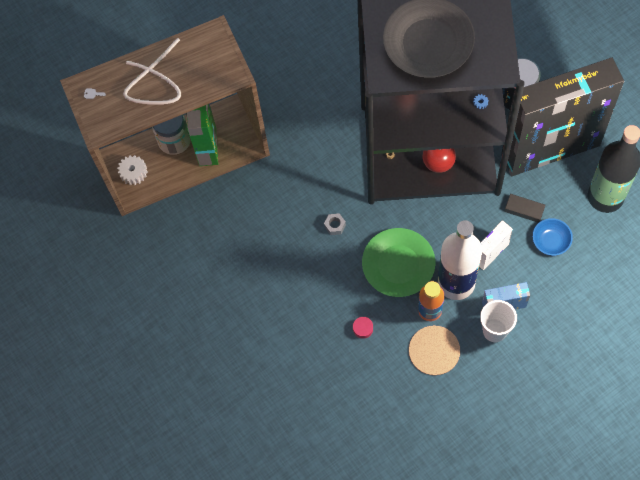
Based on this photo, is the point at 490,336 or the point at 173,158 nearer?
the point at 490,336

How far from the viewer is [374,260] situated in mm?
2616

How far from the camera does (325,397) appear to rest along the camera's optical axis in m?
2.528

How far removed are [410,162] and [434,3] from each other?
1.629 feet

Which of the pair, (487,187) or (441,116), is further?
(487,187)

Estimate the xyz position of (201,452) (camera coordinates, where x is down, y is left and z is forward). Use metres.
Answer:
(0.414, 0.231, 2.500)

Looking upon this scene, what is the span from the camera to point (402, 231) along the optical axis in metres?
2.629

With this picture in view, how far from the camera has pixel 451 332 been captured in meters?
2.559

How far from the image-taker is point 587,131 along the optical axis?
259.2cm

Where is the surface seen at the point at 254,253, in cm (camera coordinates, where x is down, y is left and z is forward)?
(2.8, 13.5, 264.3)

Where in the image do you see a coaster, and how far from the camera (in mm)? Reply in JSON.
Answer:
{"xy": [434, 350], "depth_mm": 2547}

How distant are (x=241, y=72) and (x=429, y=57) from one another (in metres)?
0.388

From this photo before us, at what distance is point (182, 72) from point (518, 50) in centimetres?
78.2

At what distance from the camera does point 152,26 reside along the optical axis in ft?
9.339

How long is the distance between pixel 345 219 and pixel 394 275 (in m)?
0.160

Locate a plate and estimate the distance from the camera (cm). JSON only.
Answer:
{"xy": [398, 262], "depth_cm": 261.7}

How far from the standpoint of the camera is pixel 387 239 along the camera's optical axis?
262.8cm

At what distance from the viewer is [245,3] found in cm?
285.7
